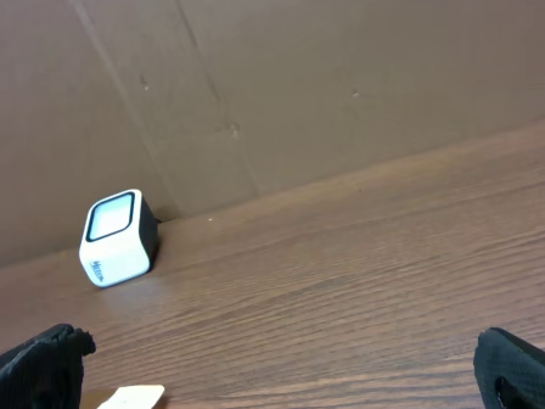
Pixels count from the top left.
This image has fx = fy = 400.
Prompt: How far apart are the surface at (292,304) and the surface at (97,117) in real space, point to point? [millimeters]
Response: around 456mm

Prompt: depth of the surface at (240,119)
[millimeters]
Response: around 612mm

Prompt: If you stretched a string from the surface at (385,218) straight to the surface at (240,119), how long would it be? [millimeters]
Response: around 275mm

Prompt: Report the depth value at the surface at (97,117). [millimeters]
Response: around 640mm

